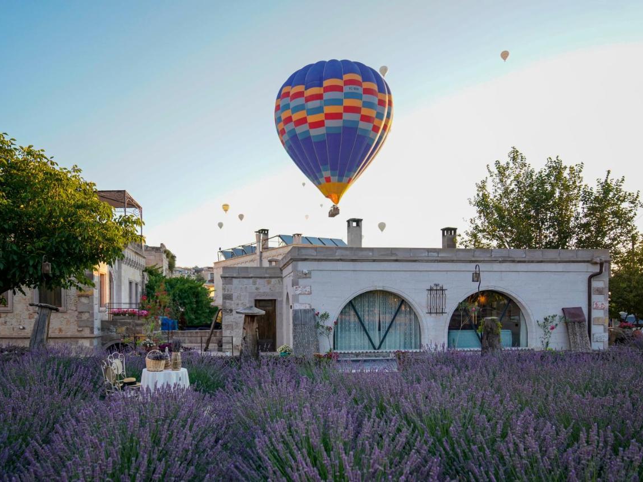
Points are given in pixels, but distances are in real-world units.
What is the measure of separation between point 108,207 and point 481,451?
11147mm

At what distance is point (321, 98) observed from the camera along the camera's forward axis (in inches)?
715

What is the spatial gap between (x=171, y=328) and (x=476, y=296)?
476 inches

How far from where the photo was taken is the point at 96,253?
507 inches

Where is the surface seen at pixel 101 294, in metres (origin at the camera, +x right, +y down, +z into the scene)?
(-7.63, 1.87, 20.42)

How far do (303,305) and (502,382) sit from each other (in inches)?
344

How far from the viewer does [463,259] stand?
14.7 meters

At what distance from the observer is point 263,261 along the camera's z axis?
40.3m

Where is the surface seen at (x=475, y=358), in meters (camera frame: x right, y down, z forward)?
(2.13, 1.62, 8.22)

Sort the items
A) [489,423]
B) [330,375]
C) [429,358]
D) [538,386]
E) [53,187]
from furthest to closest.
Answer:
[53,187]
[429,358]
[330,375]
[538,386]
[489,423]

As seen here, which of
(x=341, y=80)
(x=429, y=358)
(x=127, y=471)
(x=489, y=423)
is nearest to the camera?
(x=127, y=471)

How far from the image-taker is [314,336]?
13483mm

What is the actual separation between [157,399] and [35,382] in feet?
7.38

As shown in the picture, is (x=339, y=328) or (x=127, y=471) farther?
(x=339, y=328)

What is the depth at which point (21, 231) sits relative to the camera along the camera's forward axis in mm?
12481

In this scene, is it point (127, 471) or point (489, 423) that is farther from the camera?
point (489, 423)

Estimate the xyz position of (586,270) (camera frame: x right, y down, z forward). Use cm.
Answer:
(678, 76, 1517)

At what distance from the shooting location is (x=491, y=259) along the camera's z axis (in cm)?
1478

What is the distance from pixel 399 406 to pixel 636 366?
383 cm

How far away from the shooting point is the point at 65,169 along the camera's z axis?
13060mm

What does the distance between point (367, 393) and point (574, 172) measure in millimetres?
22765

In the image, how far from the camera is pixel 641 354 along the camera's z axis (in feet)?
27.8

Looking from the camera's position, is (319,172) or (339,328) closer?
(339,328)
